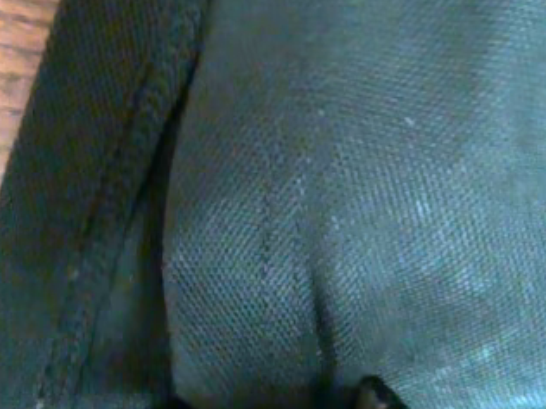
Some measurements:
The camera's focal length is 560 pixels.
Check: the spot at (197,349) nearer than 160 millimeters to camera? Yes.
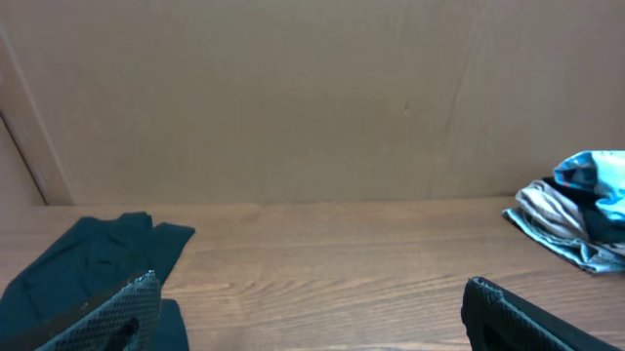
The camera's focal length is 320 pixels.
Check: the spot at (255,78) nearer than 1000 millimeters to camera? Yes.
